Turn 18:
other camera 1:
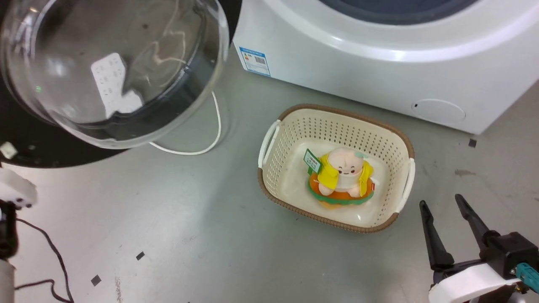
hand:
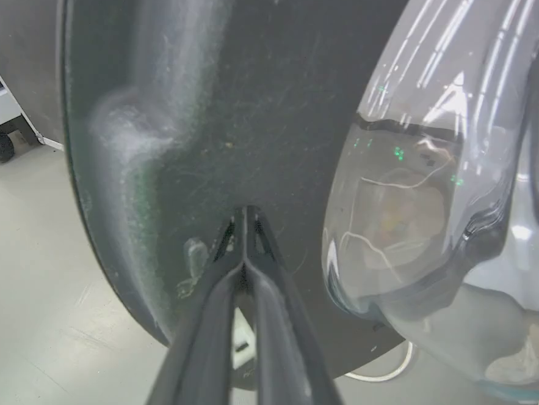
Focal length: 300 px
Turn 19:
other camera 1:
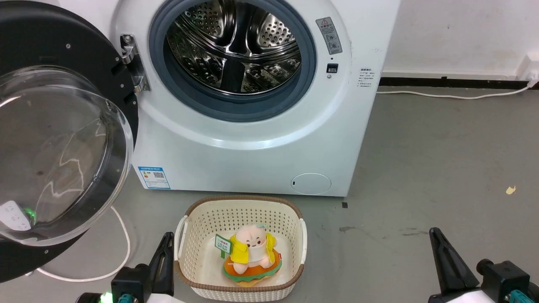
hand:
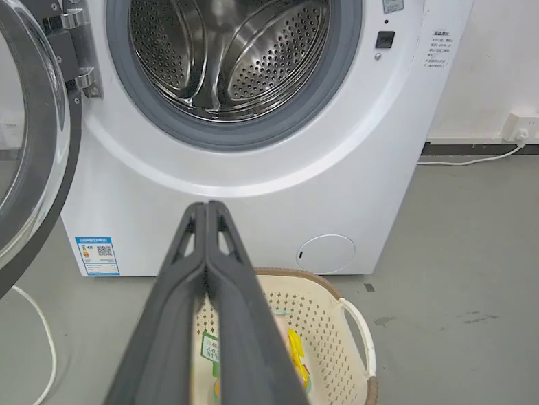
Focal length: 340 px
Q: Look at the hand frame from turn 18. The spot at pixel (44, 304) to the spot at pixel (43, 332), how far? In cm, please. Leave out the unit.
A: 8.5
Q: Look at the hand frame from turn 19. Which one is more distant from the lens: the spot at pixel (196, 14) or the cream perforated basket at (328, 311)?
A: spot at pixel (196, 14)
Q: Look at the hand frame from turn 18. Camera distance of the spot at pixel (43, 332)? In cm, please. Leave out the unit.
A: 69.1
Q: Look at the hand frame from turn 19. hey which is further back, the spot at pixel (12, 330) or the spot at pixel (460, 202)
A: spot at pixel (460, 202)
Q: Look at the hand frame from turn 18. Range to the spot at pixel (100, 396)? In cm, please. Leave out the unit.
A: 56.6
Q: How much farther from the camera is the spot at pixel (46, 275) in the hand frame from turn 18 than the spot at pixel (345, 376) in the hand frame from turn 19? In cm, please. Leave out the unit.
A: 32.7
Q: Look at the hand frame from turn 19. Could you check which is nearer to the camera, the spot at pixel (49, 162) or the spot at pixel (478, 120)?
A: spot at pixel (49, 162)
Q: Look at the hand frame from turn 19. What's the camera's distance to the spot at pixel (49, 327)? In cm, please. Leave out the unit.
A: 56.9
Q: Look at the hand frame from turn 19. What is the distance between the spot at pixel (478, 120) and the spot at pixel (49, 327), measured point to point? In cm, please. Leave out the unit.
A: 132.6
